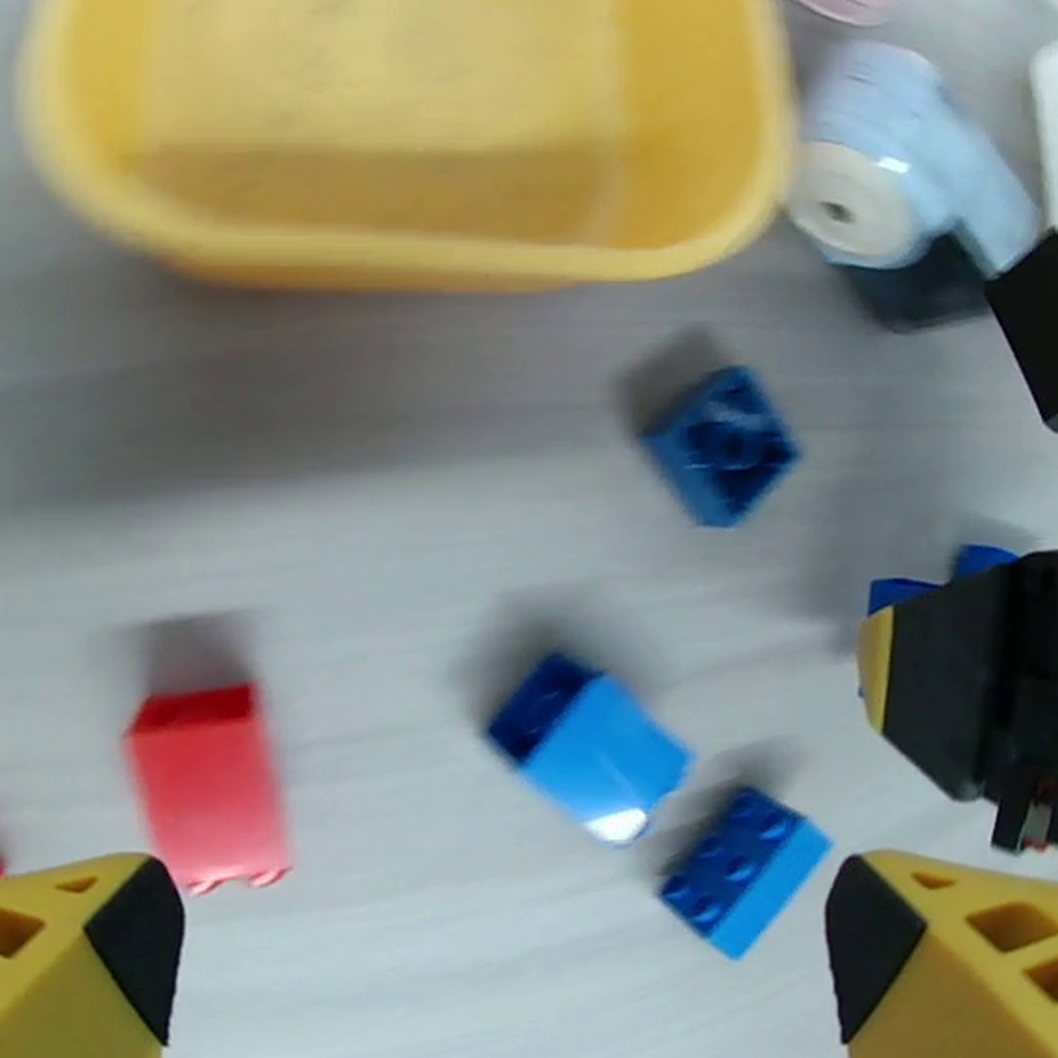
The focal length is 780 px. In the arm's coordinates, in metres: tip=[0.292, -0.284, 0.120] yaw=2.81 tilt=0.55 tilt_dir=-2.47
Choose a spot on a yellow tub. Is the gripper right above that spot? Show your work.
Yellow tub: pixel (261, 143)
Going straight down, the gripper lands at: (350, 725)
Gap right in the picture ≈ -0.027 m
Gap up in the picture ≈ 0.150 m
Picture right, in the arm's axes = (cos(yaw), sin(yaw)) = (cos(2.81), sin(2.81)) = (-0.946, 0.326)
Picture up, in the arm's axes = (-sin(yaw), cos(yaw)) = (-0.326, -0.946)
Move = gap right · picture right + gap up · picture up = -0.027 · (-0.946, 0.326) + 0.150 · (-0.326, -0.946) = (-0.023, -0.151) m
Target = tip + move = (0.292, -0.284) + (-0.023, -0.151) = (0.269, -0.435) m
Distance to move = √((-0.023)² + (-0.151)²) = 0.153 m
Lined up (within 0.02 m)? 0.153 ≥ 0.02, so no
